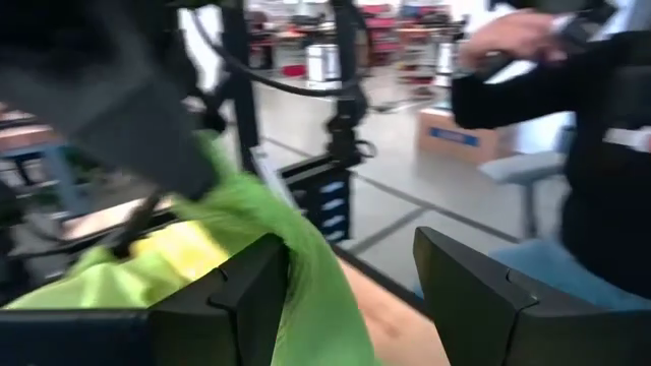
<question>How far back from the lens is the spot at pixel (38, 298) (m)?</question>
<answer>0.370 m</answer>
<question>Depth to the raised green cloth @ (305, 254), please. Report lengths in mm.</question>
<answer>109 mm</answer>
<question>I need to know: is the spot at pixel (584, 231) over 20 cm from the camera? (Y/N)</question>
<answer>Y</answer>
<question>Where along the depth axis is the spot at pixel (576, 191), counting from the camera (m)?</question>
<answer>0.512 m</answer>
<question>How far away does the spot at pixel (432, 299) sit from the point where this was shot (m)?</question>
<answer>0.092 m</answer>
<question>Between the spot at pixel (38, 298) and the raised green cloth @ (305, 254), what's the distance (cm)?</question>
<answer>42.7 cm</answer>
